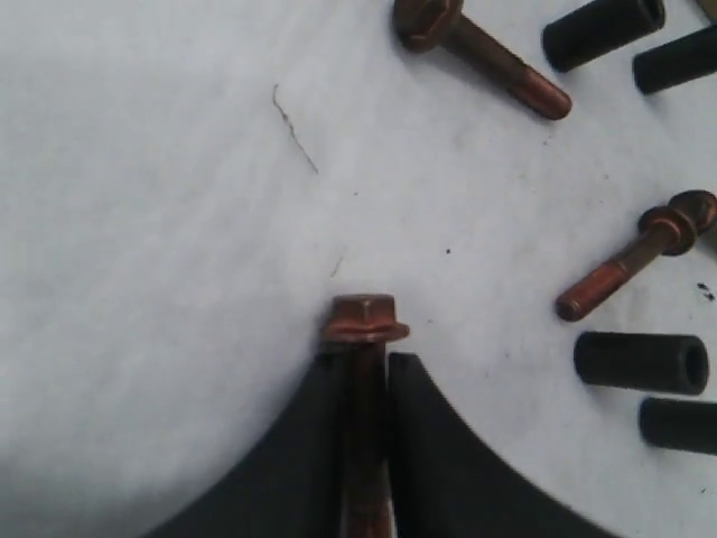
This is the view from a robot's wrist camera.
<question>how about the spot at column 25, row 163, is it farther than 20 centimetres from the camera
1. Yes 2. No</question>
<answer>2</answer>
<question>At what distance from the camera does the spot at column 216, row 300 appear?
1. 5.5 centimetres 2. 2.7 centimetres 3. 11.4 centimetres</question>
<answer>3</answer>
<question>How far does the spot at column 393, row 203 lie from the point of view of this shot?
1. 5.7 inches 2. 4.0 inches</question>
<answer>1</answer>
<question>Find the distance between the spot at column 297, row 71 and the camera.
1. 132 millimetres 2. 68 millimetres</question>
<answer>1</answer>
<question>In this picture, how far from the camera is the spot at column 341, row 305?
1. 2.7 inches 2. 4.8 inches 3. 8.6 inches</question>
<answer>2</answer>
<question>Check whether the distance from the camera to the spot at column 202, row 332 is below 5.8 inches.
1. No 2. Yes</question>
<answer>2</answer>
